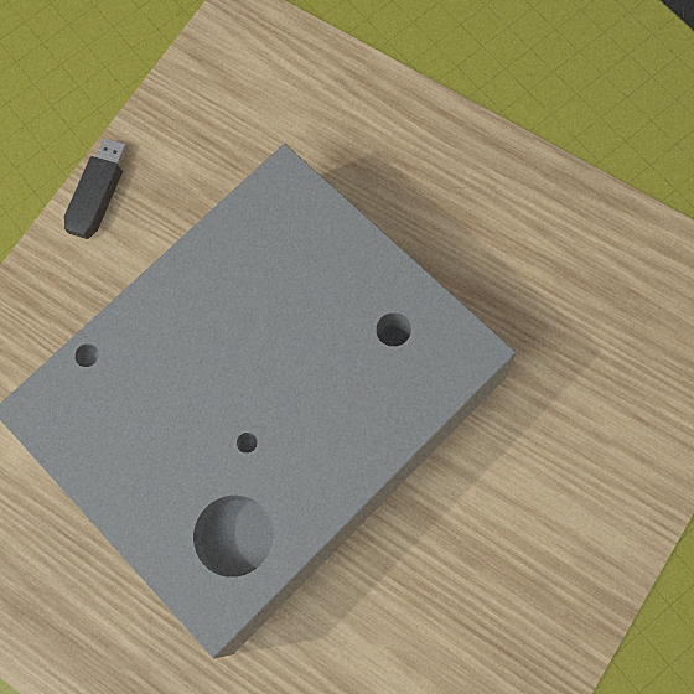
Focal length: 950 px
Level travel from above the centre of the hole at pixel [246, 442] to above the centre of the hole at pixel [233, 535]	4 centimetres
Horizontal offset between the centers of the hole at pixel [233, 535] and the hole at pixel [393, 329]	11 centimetres
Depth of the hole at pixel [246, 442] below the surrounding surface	1 centimetre
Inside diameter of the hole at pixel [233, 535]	3 centimetres
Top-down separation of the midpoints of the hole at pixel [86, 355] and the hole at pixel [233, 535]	10 centimetres
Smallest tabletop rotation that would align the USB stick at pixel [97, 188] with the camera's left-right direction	71°
